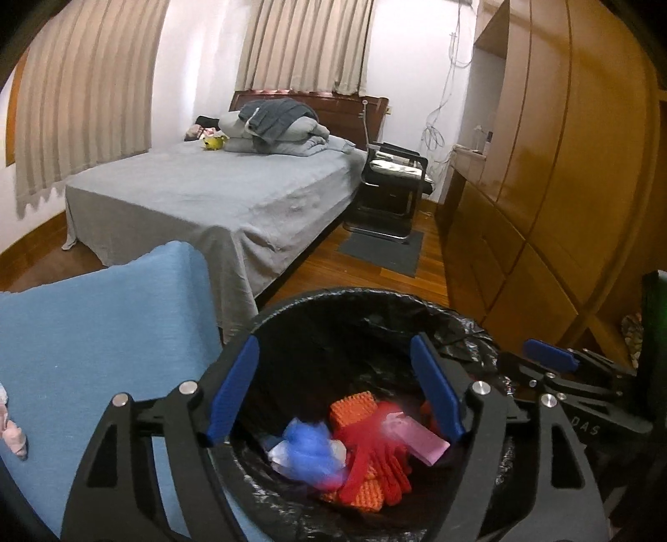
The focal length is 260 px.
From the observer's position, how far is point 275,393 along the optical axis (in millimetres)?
282

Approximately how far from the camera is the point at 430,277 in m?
1.465

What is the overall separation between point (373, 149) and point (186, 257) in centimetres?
140.4

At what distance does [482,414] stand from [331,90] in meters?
2.739

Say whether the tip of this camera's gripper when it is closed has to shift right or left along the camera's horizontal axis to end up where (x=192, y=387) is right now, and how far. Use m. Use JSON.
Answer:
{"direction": "left", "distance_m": 0.047}

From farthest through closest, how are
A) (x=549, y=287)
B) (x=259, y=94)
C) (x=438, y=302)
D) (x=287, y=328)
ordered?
1. (x=259, y=94)
2. (x=438, y=302)
3. (x=549, y=287)
4. (x=287, y=328)

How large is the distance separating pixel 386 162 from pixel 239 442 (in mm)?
1785

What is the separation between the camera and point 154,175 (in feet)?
3.209

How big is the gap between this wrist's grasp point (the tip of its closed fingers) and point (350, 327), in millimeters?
232

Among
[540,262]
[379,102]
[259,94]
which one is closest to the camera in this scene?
[540,262]

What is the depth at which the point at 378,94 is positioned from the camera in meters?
2.030

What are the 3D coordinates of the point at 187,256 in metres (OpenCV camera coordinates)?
(-0.282, -0.031, 0.432)

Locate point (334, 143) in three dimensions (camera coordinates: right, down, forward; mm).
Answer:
(-4, -1104, 1996)

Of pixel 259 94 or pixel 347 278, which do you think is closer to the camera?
pixel 347 278

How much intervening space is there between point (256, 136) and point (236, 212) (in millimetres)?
1093

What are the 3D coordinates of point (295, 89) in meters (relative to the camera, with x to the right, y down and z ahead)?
(-0.419, -1.918, 2.157)

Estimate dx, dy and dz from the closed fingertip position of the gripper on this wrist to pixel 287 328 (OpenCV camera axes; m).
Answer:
(-0.059, 0.034, 0.179)

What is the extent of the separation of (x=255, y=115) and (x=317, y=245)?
965 mm

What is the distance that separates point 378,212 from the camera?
2.112 meters

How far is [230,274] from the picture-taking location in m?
0.703

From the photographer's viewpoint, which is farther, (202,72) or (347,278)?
(202,72)

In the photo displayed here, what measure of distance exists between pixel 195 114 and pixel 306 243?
275.0 cm

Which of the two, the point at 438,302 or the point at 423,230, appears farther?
the point at 423,230

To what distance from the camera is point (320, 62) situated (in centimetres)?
191.3

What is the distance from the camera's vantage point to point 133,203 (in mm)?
734

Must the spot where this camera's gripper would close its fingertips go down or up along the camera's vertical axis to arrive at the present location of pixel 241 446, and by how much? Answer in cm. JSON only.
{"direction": "down", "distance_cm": 13.4}

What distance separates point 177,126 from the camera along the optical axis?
2.253 meters
